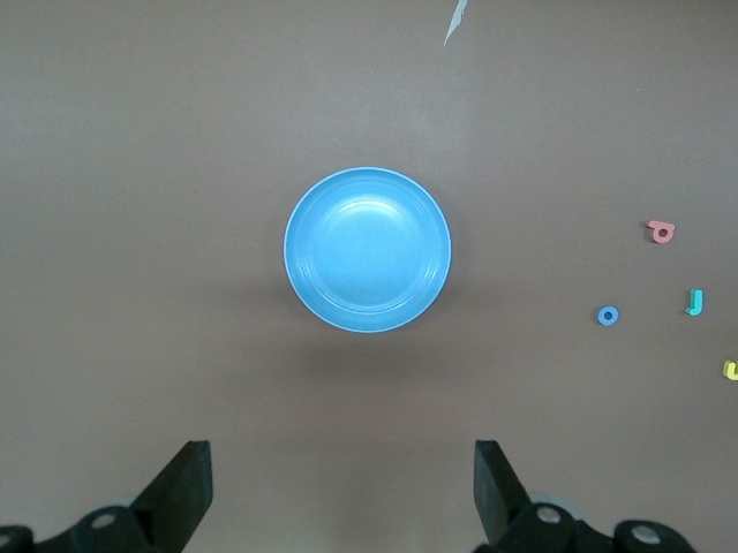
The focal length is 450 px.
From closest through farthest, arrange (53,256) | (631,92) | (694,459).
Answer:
1. (631,92)
2. (53,256)
3. (694,459)

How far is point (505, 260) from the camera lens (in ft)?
1.820

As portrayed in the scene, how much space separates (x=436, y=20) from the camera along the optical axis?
50.4cm

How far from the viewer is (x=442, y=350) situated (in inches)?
22.67

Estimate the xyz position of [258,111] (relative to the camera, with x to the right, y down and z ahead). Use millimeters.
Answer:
(-134, -201, 524)

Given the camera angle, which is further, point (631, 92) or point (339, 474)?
point (339, 474)

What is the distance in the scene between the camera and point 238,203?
0.544 meters

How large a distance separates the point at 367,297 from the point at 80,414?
1.380ft

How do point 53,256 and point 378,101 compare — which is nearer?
point 378,101

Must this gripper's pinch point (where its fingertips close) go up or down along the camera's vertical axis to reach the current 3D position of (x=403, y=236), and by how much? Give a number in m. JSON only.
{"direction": "up", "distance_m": 0.116}

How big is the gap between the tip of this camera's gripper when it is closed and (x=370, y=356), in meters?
0.415

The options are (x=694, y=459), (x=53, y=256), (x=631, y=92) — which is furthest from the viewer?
(x=694, y=459)

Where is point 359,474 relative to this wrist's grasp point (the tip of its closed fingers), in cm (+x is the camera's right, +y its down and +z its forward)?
(-0.8, 20.1, 44.4)

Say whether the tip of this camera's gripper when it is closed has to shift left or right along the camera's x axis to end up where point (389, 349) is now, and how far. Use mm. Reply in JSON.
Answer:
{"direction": "right", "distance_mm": 32}

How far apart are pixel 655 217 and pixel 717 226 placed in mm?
79

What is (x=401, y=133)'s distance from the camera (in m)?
0.528

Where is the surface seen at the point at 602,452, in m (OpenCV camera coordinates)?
(0.311, 0.231, 0.600)

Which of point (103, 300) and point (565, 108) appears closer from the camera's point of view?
point (565, 108)

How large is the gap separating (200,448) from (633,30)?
608mm

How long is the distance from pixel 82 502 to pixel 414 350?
1.682 ft

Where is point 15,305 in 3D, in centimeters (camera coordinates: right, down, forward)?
(-45.9, 3.1, 56.9)

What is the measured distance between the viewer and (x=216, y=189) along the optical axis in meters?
0.541

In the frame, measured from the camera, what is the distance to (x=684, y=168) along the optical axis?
1.746 ft

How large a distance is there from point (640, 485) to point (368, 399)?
1.297ft

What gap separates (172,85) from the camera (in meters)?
0.519

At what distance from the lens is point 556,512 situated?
10.3 cm

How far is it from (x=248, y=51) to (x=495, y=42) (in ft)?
0.931
